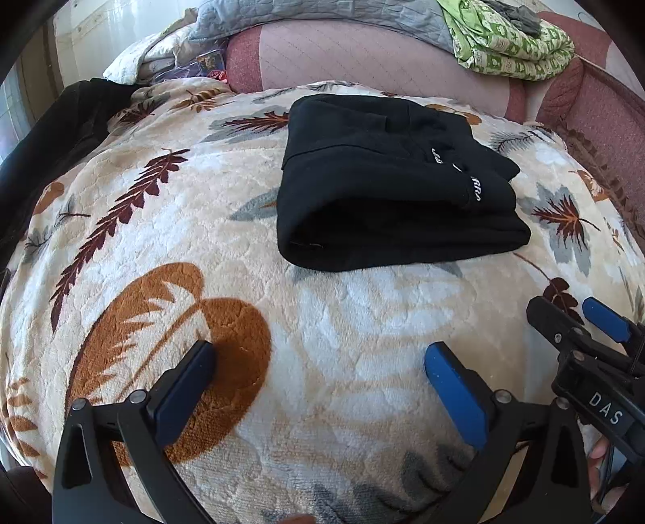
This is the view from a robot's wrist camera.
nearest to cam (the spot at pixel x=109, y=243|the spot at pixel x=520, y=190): The spot at pixel x=109, y=243
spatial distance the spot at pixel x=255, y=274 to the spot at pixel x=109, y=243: 14 cm
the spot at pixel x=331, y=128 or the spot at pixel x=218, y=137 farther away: The spot at pixel x=218, y=137
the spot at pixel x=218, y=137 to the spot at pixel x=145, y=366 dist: 26 cm
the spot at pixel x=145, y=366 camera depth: 10 cm
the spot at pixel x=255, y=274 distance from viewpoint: 13 cm
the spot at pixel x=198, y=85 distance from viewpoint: 38 cm
